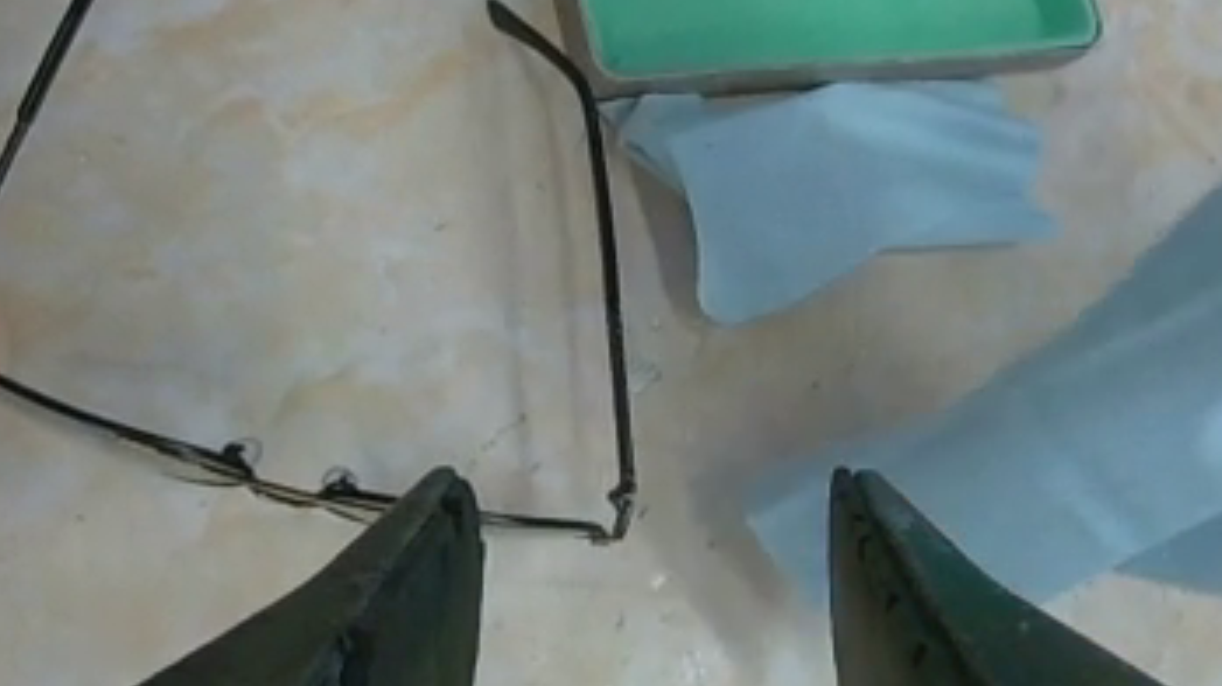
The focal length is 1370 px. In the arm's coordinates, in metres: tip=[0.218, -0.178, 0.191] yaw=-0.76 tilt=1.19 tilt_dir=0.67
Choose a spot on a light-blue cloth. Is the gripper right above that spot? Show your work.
Light-blue cloth: at (821, 180)
Going straight down, the gripper lands at: (406, 630)
Error right in the image: about 0.102 m
Error up in the image: about 0.119 m
Image right, in the arm's axes = (cos(yaw), sin(yaw)) = (cos(-0.76), sin(-0.76)) = (0.725, -0.689)
Image up, in the arm's axes = (-sin(yaw), cos(yaw)) = (0.689, 0.725)
Move = error right * image right + error up * image up = 0.102 * (0.725, -0.689) + 0.119 * (0.689, 0.725) = (0.156, 0.016) m
Goal = tip + move = (0.218, -0.178) + (0.156, 0.016) = (0.374, -0.162) m
Length of the move = sqrt(0.156^2 + 0.016^2) = 0.157 m
Lined up (within 0.02 m)? 0.157 >= 0.02, so no
